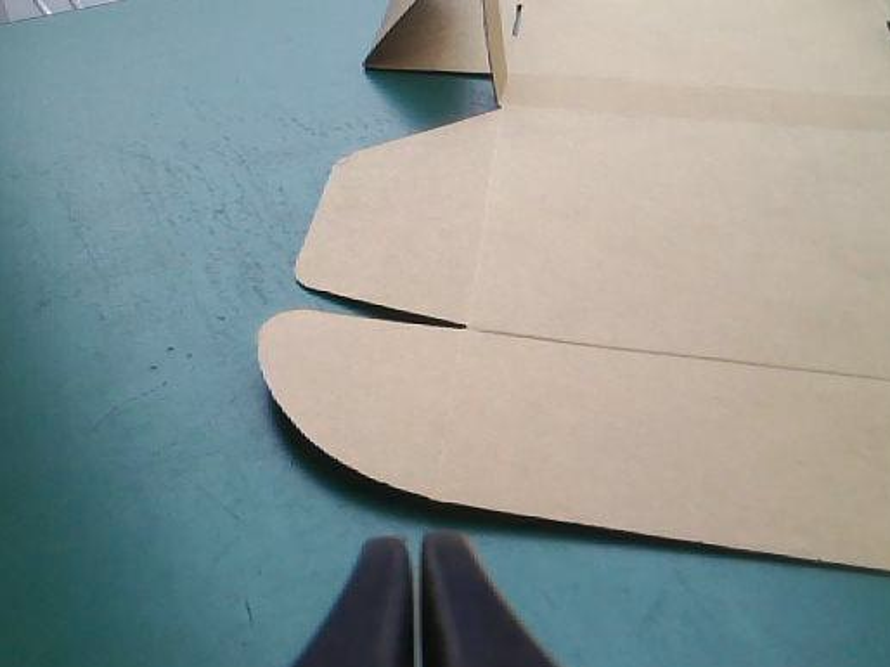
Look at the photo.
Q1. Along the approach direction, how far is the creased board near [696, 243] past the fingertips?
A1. Approximately 35.6 cm.

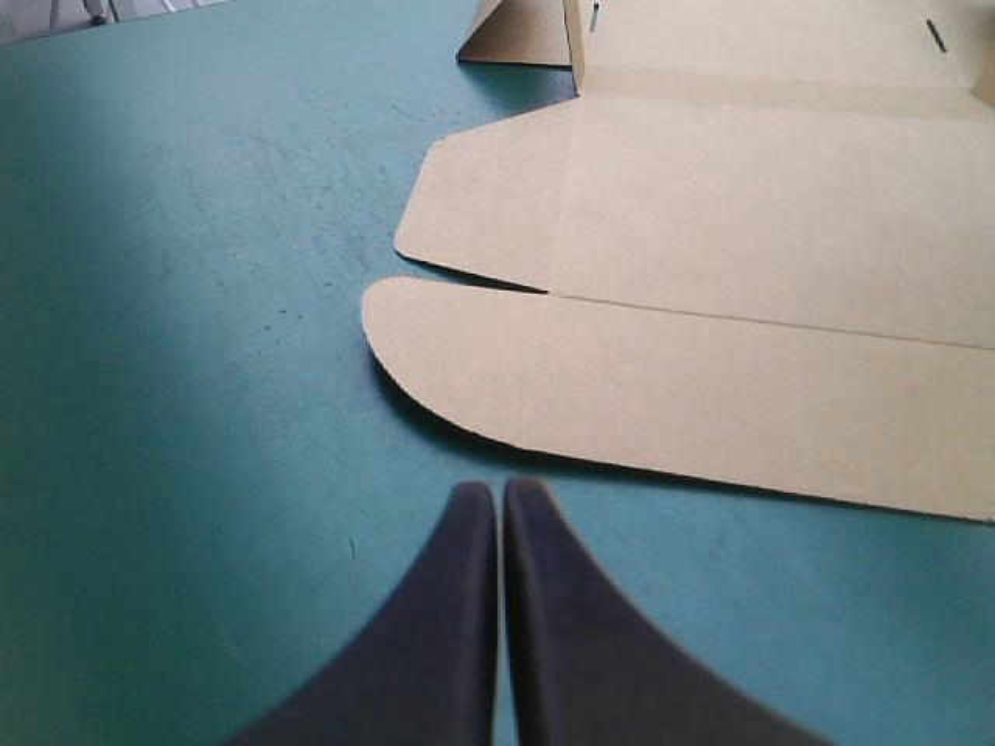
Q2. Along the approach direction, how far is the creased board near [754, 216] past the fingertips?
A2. Approximately 35.7 cm.

